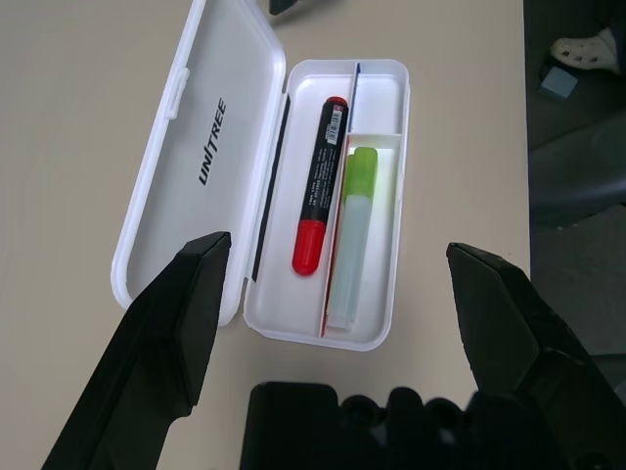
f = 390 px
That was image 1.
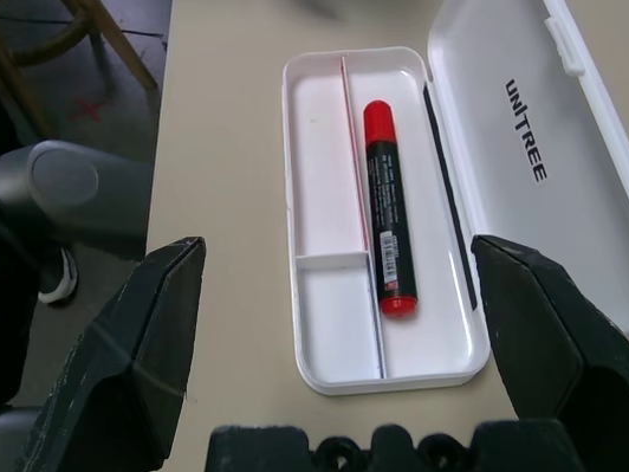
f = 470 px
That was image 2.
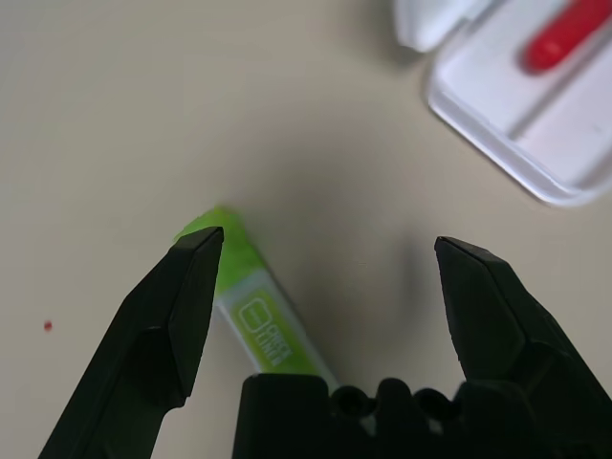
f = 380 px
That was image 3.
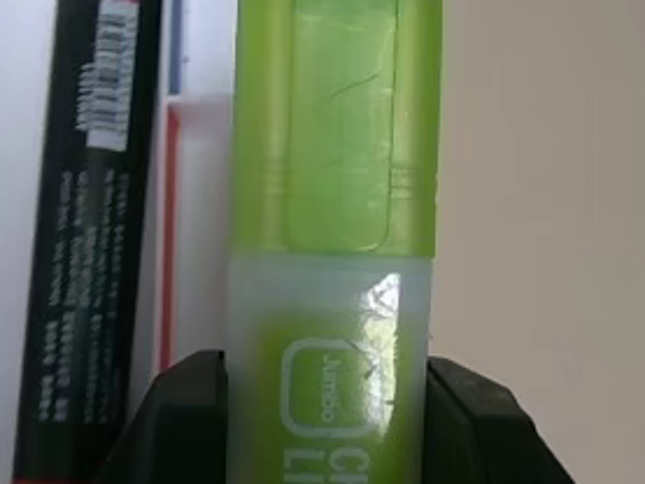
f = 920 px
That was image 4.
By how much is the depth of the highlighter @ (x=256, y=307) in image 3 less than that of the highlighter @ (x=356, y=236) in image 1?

7.1 cm

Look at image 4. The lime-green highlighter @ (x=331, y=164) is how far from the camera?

Approximately 10.6 cm

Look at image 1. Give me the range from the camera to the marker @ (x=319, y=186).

Approximately 24.6 cm

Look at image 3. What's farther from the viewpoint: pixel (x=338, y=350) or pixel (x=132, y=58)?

Pixel (x=132, y=58)

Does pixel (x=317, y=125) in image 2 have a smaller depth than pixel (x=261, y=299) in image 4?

No

